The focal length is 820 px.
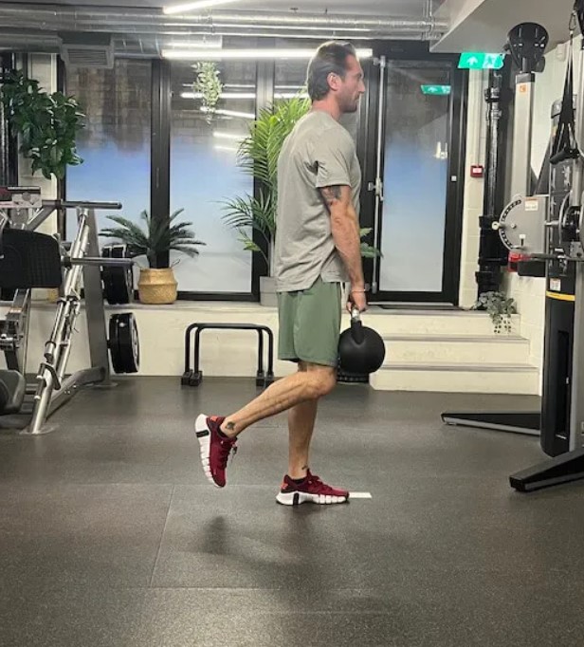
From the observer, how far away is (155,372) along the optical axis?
6523 millimetres

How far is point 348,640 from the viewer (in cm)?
206

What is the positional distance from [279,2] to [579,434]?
436 cm

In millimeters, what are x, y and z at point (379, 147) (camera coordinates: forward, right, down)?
(7391, 793, -1591)

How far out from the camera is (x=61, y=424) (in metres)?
4.66

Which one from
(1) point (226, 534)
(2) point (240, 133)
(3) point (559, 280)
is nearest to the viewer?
(1) point (226, 534)

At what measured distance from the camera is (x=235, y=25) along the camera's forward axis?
20.3ft

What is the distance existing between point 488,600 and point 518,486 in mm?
1249

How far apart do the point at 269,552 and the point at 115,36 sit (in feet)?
16.6

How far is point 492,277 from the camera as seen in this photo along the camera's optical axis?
23.0 feet

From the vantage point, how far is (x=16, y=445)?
4.15m

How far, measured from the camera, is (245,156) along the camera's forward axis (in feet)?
24.2

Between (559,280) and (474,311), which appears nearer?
(559,280)

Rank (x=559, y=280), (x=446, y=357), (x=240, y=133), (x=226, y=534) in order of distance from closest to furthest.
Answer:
1. (x=226, y=534)
2. (x=559, y=280)
3. (x=446, y=357)
4. (x=240, y=133)

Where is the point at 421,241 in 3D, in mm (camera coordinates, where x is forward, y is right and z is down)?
(7543, 1195, -757)

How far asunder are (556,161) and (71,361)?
4.15 m

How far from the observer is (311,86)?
3.14 m

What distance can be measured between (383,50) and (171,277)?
9.17 ft

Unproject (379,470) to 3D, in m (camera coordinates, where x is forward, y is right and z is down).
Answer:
(3.81, 0.41, 0.68)

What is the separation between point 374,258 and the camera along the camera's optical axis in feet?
24.5

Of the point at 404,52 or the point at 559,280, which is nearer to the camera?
the point at 559,280

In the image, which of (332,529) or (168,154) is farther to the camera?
(168,154)

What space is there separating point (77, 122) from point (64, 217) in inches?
40.7
